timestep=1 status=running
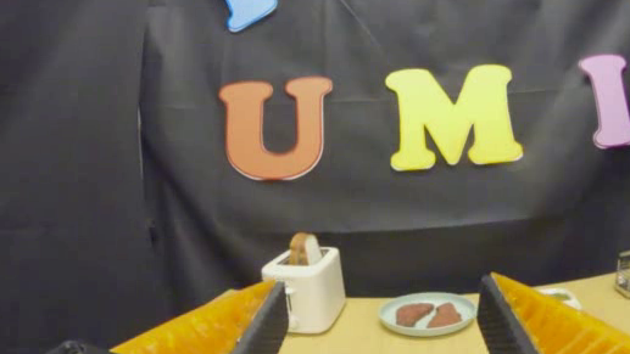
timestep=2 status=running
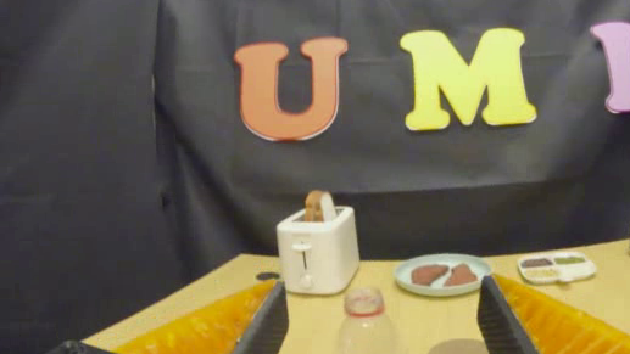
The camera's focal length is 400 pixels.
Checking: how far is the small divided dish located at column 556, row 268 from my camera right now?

approximately 68.5 cm

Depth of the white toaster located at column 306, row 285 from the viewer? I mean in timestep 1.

approximately 75.2 cm

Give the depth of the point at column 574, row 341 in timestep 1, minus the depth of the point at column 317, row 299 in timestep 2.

-63.1 cm

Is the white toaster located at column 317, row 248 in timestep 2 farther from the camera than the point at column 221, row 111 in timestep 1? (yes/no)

no

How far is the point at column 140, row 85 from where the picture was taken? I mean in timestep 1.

approximately 112.5 cm

